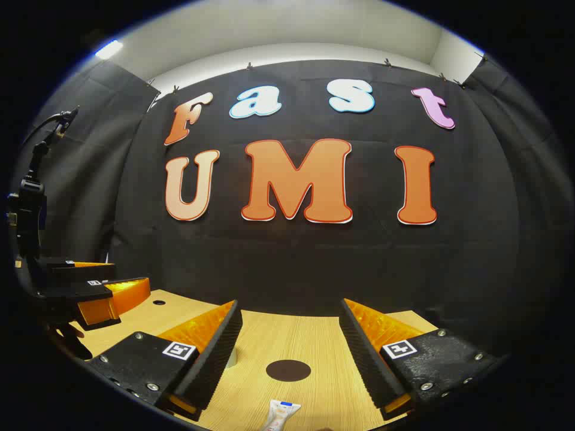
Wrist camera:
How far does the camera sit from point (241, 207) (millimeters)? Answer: Point (241, 207) sits about 674 mm away.
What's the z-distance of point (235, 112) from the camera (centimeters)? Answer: 70.4 cm, roughly.
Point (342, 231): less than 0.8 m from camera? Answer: Yes
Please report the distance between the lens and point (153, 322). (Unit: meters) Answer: Depth: 0.446 m.
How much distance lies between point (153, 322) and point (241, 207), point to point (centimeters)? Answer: It comes to 60.2 cm.
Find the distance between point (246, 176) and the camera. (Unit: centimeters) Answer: Roughly 67.2 cm from the viewpoint.
